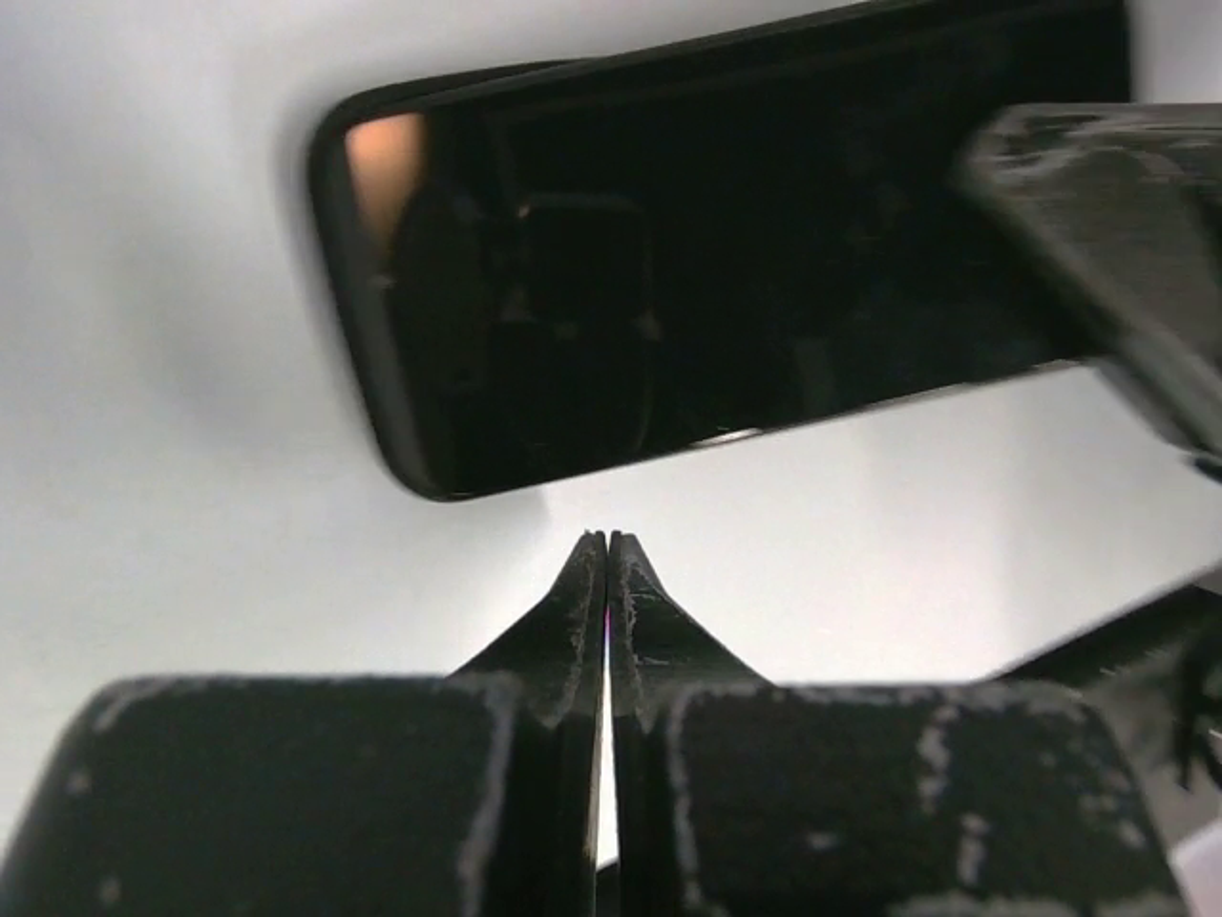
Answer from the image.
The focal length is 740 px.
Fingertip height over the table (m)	0.023
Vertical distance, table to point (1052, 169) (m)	0.058
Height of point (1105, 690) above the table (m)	0.000
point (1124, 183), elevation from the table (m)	0.066
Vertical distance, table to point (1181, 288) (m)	0.074
